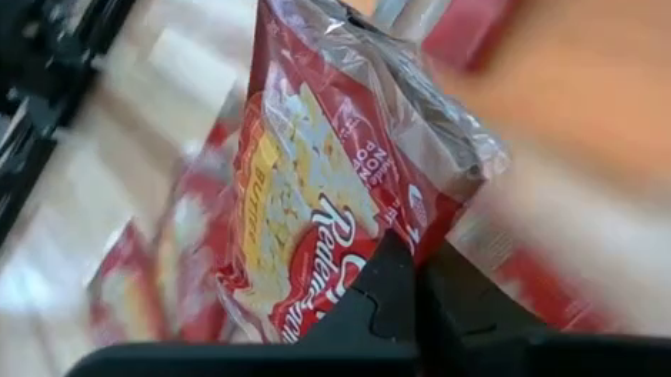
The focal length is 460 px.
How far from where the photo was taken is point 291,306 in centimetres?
14.6

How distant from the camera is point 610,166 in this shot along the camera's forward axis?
0.228 meters

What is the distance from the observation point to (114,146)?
1.805ft

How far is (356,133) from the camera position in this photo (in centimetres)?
11.8

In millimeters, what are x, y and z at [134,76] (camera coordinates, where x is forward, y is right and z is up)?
(570, -244, 137)

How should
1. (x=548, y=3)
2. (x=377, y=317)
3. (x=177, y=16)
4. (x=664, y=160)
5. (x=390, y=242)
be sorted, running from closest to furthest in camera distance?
(x=377, y=317) < (x=390, y=242) < (x=664, y=160) < (x=548, y=3) < (x=177, y=16)

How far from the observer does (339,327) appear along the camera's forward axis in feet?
0.208

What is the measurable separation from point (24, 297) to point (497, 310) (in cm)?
65.7

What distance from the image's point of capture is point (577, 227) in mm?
230

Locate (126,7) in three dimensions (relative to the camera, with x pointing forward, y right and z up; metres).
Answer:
(0.627, -0.282, 0.245)

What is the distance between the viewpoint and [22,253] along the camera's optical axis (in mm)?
618

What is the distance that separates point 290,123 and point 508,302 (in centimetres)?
9.0

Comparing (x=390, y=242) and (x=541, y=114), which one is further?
(x=541, y=114)

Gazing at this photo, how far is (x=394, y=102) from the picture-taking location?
107 mm

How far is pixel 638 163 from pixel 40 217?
0.664 metres

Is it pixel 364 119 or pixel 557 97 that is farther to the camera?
pixel 557 97

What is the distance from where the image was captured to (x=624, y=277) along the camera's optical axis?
0.699 ft

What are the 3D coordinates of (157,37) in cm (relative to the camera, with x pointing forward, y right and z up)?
(56.4, -21.6, 18.4)

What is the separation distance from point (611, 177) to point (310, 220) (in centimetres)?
17.3

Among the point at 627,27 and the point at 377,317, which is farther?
the point at 627,27

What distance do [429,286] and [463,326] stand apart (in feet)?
0.045

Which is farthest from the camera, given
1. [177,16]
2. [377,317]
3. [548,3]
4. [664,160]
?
[177,16]

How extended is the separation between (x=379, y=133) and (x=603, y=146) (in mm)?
178
